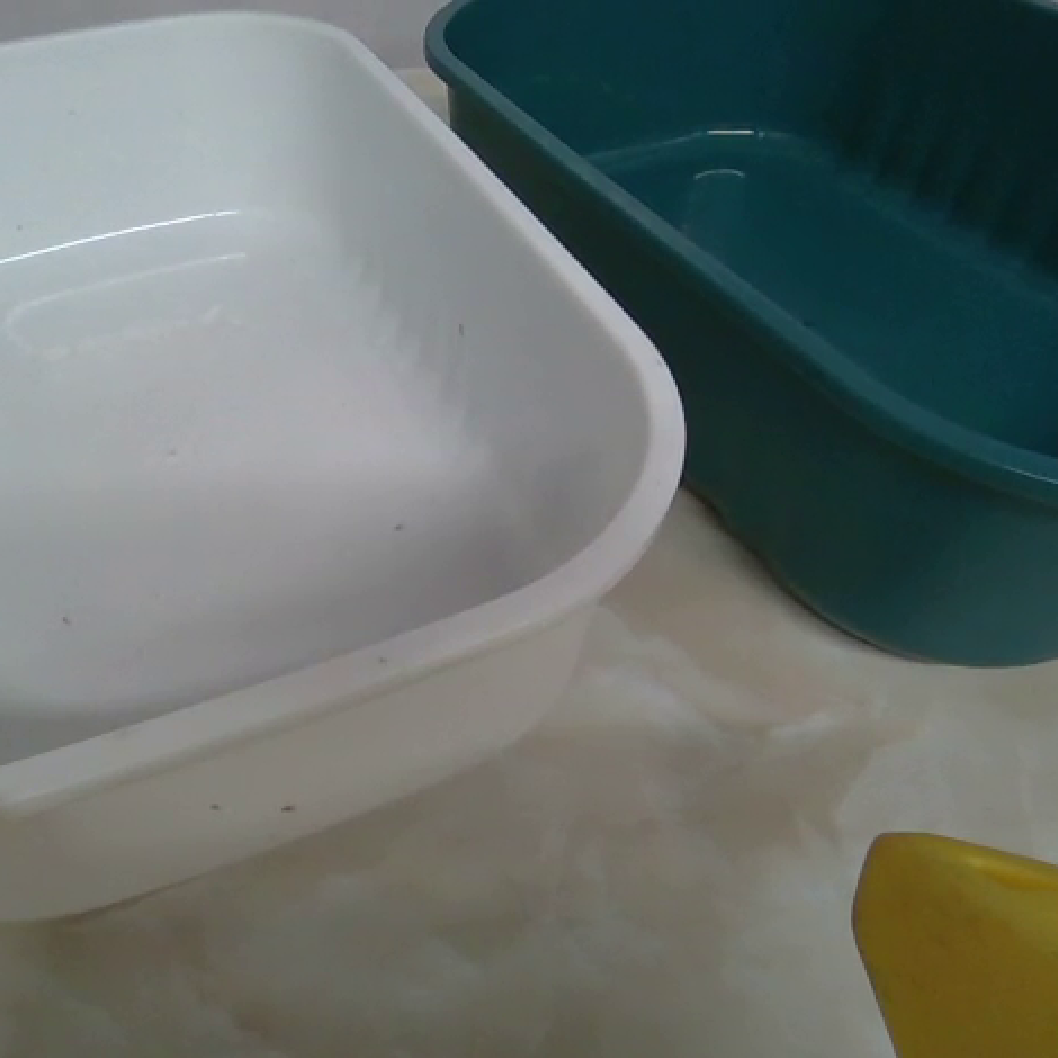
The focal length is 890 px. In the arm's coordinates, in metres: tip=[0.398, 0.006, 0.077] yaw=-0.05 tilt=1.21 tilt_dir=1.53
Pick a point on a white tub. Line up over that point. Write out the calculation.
White tub: pixel (187, 462)
Where the gripper would land: (420, 1038)
Error right in the image ≈ -0.060 m
Error up in the image ≈ 0.131 m
Image right, in the arm's axes = (cos(yaw), sin(yaw)) = (cos(-0.05), sin(-0.05)) = (0.999, -0.050)
Image up, in the arm's axes = (-sin(yaw), cos(yaw)) = (0.050, 0.999)
Move = error right × image right + error up × image up = -0.060 × (0.999, -0.050) + 0.131 × (0.050, 0.999) = (-0.053, 0.134) m
Goal = tip + move = (0.398, 0.006) + (-0.053, 0.134) = (0.345, 0.140) m
Distance to move = √((-0.053)² + 0.134²) = 0.144 m
Lined up already (within 0.02 m)? 0.144 ≥ 0.02, so no
